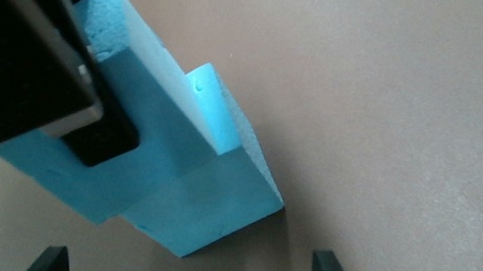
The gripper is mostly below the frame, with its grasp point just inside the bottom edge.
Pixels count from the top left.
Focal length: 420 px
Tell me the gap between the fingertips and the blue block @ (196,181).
Estimated at 1.2 in.
